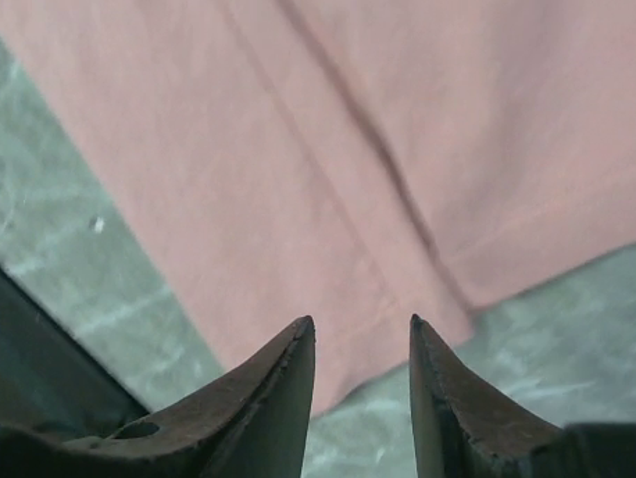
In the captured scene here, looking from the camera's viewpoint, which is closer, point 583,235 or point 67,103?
point 583,235

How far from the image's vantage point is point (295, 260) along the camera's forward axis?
0.249 metres

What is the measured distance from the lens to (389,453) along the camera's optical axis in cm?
25.8

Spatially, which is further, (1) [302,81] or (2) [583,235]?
(1) [302,81]

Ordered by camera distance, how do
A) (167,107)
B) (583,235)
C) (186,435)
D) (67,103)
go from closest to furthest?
(186,435)
(583,235)
(167,107)
(67,103)

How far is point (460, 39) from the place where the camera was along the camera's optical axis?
7.67 inches

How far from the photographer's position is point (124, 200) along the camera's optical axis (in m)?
0.280

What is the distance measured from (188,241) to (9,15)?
134 mm

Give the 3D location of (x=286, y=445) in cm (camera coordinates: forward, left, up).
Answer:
(11.1, 0.6, -4.2)

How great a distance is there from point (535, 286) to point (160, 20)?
19.2cm

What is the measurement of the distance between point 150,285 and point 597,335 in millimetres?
214

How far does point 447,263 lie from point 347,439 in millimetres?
107

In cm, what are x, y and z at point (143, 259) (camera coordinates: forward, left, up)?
(28.6, 8.7, -1.0)

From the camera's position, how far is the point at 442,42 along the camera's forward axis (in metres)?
0.198

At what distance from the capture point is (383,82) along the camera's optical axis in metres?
0.210

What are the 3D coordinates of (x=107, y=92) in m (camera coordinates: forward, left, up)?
(0.266, 0.096, 0.067)

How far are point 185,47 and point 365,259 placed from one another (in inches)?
4.64

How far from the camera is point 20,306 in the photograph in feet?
1.093

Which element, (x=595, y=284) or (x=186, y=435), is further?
(x=595, y=284)

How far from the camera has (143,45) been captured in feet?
0.822

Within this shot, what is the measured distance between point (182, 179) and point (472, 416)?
0.684 ft

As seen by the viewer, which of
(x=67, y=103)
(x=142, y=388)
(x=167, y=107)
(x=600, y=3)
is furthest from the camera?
(x=142, y=388)

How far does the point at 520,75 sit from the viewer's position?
0.622ft
